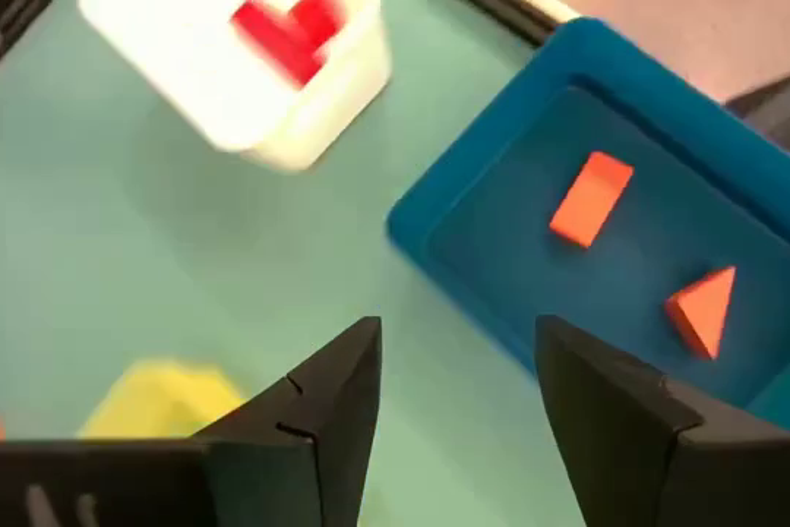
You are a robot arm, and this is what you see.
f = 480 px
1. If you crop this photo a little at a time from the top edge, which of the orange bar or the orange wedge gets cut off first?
the orange bar
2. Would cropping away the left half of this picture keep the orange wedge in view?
yes
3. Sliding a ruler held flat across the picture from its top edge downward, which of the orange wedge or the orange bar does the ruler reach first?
the orange bar
